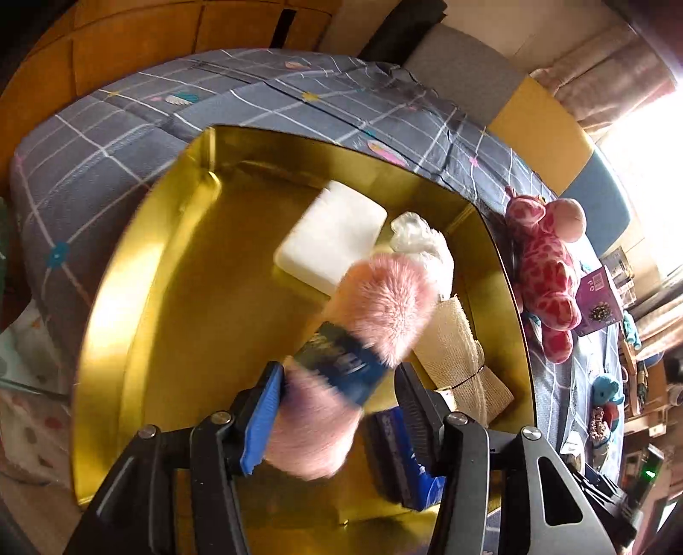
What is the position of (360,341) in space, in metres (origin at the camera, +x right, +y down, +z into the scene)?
(0.009, 0.018, 0.111)

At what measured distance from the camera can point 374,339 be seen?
0.113 m

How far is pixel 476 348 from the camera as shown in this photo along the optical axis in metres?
0.173

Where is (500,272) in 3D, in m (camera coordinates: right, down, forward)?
(0.144, -0.023, 0.203)

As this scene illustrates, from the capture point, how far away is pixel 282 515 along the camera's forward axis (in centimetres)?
11.1

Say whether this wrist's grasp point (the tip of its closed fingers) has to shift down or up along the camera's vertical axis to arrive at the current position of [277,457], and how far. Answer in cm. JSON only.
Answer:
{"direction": "down", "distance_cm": 3.9}

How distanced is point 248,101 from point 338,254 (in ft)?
0.977

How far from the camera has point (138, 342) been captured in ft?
0.415

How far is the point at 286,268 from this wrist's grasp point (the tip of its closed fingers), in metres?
0.077

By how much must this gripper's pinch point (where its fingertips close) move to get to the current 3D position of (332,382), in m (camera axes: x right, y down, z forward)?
(-0.003, 0.001, -0.024)

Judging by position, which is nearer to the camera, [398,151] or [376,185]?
[376,185]

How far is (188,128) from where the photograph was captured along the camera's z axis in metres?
0.221

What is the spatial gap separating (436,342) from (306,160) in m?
0.185

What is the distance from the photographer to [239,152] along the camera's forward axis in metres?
0.199

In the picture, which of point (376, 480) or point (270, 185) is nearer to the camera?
point (376, 480)

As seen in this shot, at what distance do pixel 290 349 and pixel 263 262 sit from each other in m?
0.067

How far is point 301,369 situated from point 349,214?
0.424 feet

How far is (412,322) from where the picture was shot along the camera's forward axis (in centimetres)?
12.3

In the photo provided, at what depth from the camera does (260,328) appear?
16.1cm

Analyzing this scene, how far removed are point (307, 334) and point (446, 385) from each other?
4.09 inches

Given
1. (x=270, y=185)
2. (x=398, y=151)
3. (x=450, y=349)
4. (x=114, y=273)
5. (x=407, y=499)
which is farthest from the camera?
(x=398, y=151)

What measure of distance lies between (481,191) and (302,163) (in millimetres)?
339

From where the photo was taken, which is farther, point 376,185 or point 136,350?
point 376,185

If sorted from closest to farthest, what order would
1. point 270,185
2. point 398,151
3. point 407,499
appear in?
point 407,499 < point 270,185 < point 398,151

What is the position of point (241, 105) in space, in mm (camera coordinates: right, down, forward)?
(-134, -264, 270)

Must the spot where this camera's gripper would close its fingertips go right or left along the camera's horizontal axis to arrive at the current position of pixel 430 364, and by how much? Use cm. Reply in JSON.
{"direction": "right", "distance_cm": 6.4}

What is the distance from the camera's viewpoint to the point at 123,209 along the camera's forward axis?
0.156 meters
